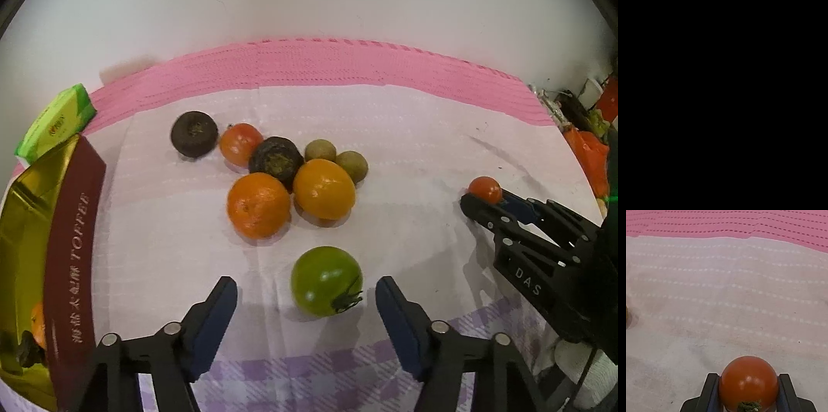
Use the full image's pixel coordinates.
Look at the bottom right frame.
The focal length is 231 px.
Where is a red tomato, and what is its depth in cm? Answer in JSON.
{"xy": [748, 385], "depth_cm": 10.2}
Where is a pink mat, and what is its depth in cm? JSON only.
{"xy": [783, 225], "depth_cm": 25.4}
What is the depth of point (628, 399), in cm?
12.4
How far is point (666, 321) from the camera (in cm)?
16.4
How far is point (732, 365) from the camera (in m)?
0.112
